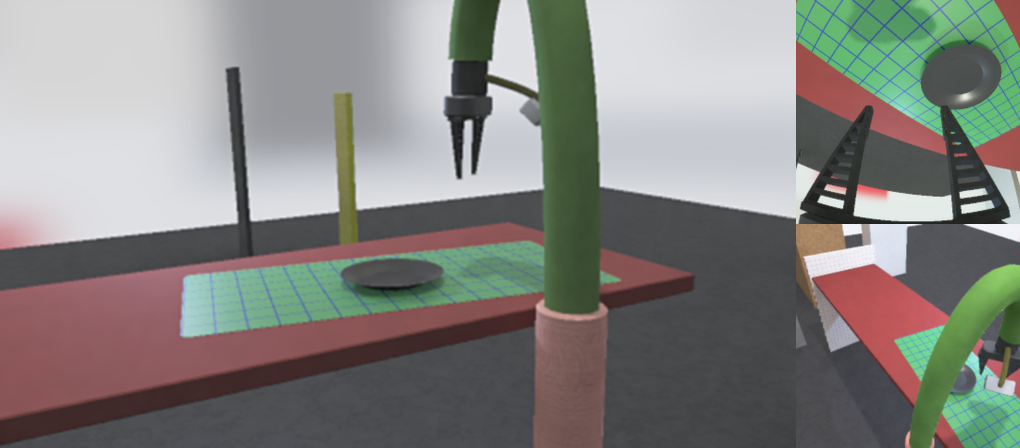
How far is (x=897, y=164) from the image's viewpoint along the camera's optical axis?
8.782 ft

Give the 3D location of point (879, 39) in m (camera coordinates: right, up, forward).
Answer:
(-0.050, 0.122, 0.250)

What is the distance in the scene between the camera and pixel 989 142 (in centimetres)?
53.3

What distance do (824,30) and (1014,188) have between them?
264.5 cm

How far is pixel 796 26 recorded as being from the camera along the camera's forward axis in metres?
0.22

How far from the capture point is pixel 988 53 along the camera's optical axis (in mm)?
244

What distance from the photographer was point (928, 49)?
0.865 feet

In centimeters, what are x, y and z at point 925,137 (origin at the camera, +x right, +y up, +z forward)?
(5.3, -7.7, 49.1)

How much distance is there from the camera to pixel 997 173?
2.16 m

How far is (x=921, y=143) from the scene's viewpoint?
52.4cm

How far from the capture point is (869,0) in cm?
19.7

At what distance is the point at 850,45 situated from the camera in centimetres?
26.0

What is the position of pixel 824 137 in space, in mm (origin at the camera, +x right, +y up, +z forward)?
(-1189, -385, 2088)
